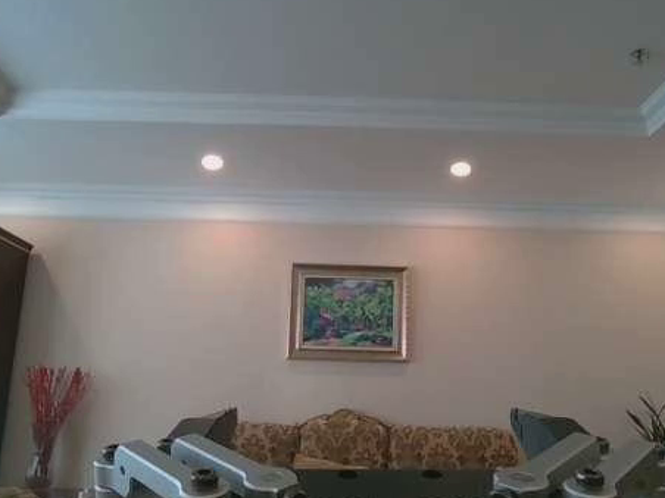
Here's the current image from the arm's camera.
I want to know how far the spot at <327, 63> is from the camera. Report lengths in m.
Maybe 2.85 meters.

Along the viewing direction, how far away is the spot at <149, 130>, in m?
Around 3.29 meters.

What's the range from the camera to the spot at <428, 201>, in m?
Looks like 4.11 meters.

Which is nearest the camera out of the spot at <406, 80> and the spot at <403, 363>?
The nearer one is the spot at <406, 80>.

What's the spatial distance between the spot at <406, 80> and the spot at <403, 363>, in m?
1.81 meters or so.

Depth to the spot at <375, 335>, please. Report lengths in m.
Maybe 3.82 meters.

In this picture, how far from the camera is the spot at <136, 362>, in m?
The spot at <136, 362> sits about 3.78 meters away.

